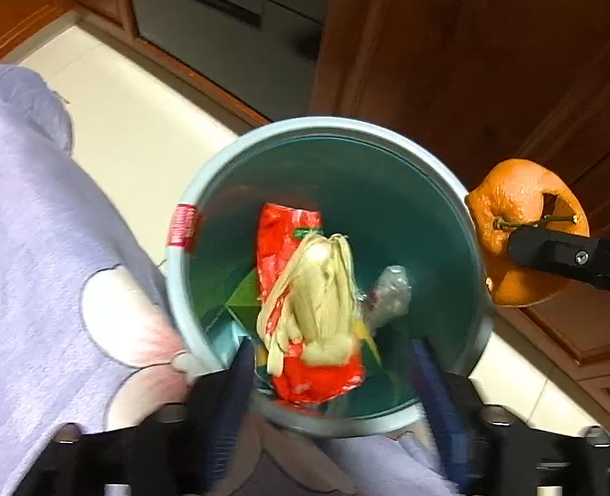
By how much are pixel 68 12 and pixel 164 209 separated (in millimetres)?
978

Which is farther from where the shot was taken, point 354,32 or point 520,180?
point 354,32

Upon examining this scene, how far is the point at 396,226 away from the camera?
347 mm

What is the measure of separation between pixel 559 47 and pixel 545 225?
0.237 meters

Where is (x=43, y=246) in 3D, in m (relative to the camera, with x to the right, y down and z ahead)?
(-0.142, -0.002, 0.159)

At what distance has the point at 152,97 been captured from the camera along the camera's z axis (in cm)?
84.0

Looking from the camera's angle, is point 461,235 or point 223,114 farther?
point 223,114

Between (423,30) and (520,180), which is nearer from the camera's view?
(520,180)

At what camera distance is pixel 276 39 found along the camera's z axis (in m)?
0.497

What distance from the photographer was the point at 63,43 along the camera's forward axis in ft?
3.049

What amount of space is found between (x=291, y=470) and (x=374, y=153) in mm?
247

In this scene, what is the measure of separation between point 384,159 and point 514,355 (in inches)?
23.91

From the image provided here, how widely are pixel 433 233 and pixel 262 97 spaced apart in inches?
18.73

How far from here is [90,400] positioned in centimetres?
13.4

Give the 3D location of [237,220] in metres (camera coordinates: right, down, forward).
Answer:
(-0.060, -0.024, 0.317)

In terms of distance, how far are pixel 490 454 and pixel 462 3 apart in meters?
0.382

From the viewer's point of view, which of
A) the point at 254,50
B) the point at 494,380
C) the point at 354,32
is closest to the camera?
the point at 354,32

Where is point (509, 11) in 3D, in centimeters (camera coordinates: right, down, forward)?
(19.0, -22.9, 25.0)

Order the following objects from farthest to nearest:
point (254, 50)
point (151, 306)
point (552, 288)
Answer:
point (254, 50) → point (151, 306) → point (552, 288)

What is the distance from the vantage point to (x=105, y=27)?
0.831 metres

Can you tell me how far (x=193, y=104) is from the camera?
838mm

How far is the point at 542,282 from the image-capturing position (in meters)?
0.140

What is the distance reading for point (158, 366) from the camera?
145mm
